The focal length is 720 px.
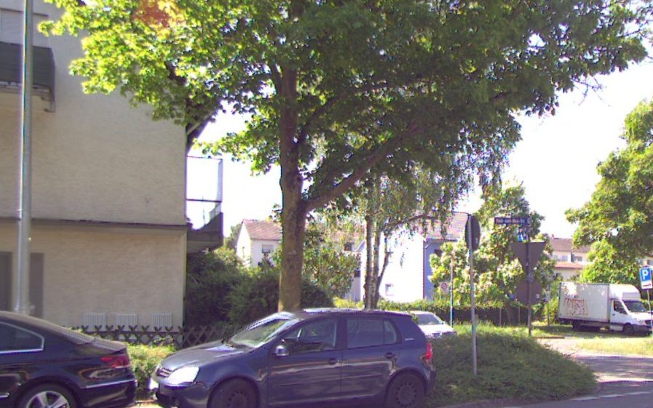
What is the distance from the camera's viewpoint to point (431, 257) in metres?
48.0

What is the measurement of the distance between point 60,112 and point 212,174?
4.10 meters

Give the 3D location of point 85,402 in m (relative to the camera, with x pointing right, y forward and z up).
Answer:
(-2.86, 8.64, -2.28)

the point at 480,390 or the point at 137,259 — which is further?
the point at 137,259

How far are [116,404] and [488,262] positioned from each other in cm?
4009

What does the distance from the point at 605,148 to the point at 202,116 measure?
19.2 metres

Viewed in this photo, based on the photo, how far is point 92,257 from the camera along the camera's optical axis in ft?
59.6

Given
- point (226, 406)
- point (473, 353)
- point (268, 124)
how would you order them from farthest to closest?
point (268, 124) → point (473, 353) → point (226, 406)

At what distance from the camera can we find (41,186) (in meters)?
18.0

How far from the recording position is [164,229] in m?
18.7

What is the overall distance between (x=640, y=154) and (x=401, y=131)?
16.1 m

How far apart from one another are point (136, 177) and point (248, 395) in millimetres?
10423

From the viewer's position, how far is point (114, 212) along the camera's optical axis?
60.6 feet

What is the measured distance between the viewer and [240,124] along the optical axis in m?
16.3

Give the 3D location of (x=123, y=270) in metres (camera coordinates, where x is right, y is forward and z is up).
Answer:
(-5.03, 18.35, -1.64)

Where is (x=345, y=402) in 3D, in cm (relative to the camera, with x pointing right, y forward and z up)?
(28, 1051, -286)

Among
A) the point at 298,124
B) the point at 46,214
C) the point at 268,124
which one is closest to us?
the point at 298,124

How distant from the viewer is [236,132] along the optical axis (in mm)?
15613

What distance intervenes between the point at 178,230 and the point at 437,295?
33898mm

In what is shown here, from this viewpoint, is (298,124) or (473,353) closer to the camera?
(473,353)

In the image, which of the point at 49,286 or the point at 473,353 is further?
the point at 49,286

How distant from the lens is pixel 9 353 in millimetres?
8468

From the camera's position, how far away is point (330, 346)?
9.90 metres
